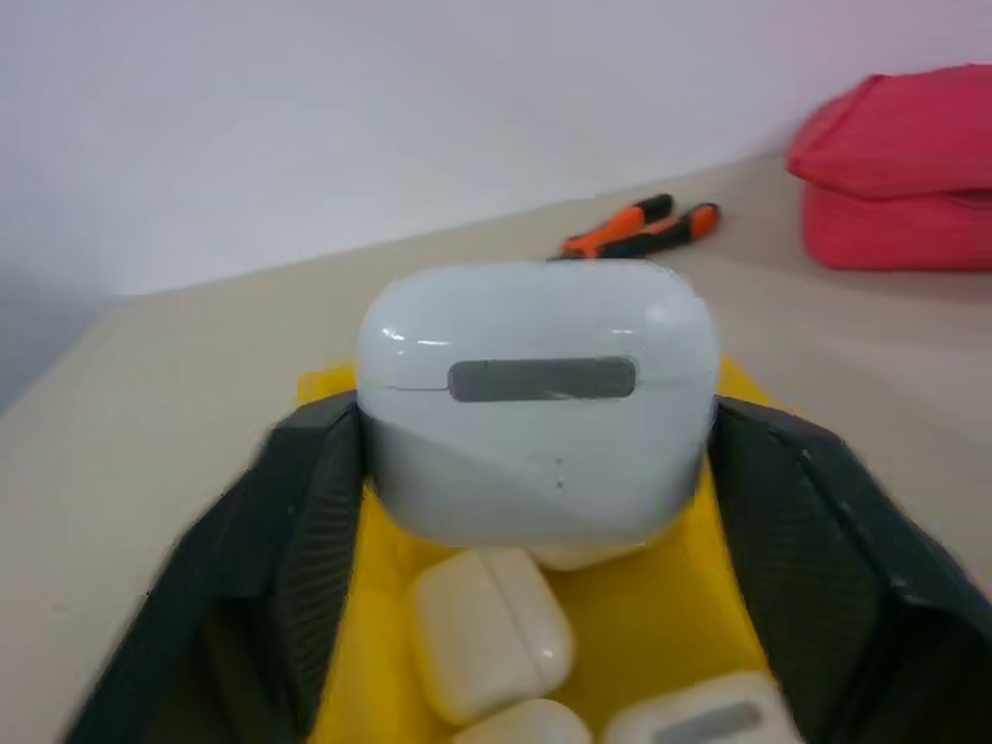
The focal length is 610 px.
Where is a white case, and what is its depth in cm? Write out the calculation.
Location: (535, 396)
Edge pixels: (360, 403), (712, 403)
Size in the image = 712 − 360 = 352 px
Physical size ≈ 5.1 cm
Distance = focal length × physical size ÷ size in the image = 610 × 5.1 ÷ 352 = 8.8 cm
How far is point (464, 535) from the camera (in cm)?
9.4
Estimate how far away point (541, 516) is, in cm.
9.1
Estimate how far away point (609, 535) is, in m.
0.092
